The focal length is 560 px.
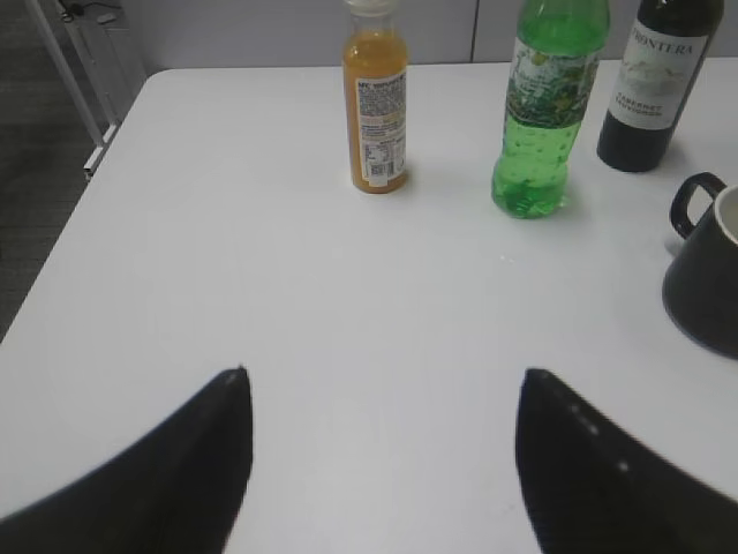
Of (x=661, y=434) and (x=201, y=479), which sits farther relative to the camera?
(x=661, y=434)

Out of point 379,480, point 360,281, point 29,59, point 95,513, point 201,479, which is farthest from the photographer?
point 29,59

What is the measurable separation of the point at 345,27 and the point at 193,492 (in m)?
0.633

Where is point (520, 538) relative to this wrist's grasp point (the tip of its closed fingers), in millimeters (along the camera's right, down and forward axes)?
(80, 124, 199)

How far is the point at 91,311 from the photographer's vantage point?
1.414ft

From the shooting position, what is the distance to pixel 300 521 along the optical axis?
0.327m

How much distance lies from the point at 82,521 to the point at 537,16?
39.1 cm

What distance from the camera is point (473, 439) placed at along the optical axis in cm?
35.9

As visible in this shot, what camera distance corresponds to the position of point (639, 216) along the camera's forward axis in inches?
19.47

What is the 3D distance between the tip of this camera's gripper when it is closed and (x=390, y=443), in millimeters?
253

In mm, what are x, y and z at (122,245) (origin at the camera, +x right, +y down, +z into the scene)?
(-211, -12, 480)

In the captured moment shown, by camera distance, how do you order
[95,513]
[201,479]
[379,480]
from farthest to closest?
[379,480]
[201,479]
[95,513]

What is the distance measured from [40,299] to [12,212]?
1254 millimetres

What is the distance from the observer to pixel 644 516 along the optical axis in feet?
0.231

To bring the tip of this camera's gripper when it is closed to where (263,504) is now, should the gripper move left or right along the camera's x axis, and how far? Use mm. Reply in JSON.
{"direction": "left", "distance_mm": 66}

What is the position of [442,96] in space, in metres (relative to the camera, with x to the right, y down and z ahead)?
(0.079, -0.184, 0.642)

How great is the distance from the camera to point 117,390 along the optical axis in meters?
0.385

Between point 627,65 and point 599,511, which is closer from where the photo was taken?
point 599,511

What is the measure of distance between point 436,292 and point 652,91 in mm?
239

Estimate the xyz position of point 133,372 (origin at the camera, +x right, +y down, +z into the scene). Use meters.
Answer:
(-0.166, 0.078, 0.395)

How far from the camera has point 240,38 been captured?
2.146 ft

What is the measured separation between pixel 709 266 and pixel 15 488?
44.9 centimetres

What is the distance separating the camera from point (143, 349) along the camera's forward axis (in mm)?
408

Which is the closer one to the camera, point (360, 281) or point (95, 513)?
point (95, 513)

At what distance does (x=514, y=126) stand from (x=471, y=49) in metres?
0.276

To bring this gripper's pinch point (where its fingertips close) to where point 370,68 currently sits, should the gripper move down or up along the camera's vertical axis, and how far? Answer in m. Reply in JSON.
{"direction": "up", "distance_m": 0.177}

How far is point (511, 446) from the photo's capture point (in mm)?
355
